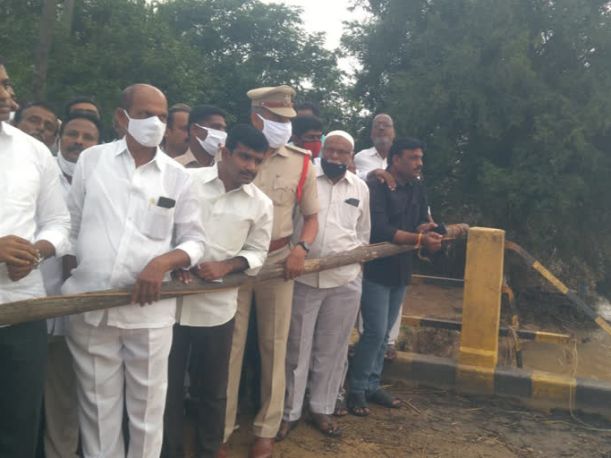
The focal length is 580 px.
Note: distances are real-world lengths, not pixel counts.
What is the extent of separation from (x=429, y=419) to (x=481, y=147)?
332 inches

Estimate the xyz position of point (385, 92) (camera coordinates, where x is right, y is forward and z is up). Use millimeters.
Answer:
(1881, 13675, 3226)

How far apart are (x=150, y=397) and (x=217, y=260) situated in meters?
0.74

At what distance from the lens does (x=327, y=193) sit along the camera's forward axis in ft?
12.3

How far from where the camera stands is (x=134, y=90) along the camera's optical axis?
2.57 meters

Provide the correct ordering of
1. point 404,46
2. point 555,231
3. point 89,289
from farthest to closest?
point 404,46 > point 555,231 > point 89,289

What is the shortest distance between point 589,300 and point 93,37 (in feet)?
39.6

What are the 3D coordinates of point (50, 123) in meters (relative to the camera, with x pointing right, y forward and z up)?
(-1.54, 3.45, 0.63)

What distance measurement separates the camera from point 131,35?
1333 centimetres

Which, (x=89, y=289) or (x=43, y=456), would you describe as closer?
(x=89, y=289)

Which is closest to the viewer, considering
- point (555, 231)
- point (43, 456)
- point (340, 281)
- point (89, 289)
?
point (89, 289)

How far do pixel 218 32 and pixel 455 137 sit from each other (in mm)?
13281

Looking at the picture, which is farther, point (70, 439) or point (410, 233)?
point (410, 233)

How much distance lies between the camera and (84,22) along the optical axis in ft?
45.0

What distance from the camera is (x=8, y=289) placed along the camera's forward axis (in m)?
2.20

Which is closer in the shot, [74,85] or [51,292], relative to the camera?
[51,292]

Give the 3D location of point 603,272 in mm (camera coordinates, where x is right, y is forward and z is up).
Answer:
(5538, 10809, -807)

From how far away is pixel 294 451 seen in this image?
11.6ft

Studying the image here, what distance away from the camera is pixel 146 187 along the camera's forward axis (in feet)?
8.20

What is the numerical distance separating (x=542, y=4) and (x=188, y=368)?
413 inches

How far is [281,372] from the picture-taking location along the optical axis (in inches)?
135

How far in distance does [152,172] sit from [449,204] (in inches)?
393

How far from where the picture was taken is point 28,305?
2162 mm
